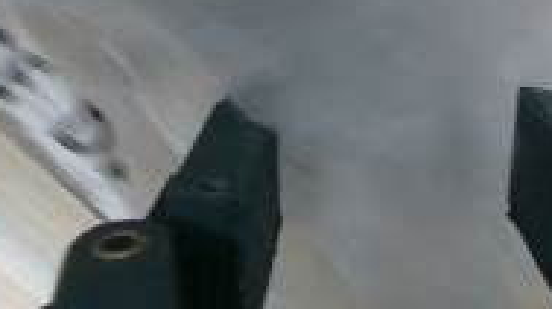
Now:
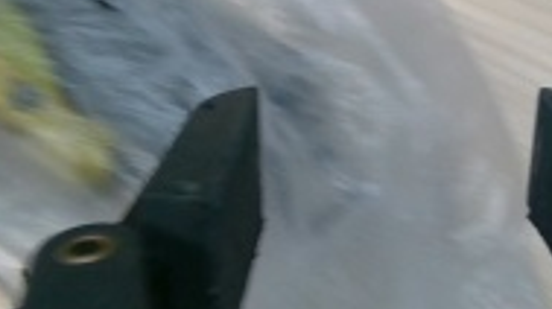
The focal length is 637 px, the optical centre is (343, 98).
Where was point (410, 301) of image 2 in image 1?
out of view
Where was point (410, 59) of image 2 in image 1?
out of view
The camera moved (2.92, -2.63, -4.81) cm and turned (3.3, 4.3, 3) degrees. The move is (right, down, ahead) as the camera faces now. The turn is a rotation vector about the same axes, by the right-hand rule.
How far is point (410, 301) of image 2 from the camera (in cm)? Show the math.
Match in image 1: out of view, so can't triangulate
Estimated depth ≈ 21.9 cm
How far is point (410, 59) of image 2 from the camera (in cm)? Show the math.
Match in image 1: out of view, so can't triangulate
Estimated depth ≈ 25.3 cm
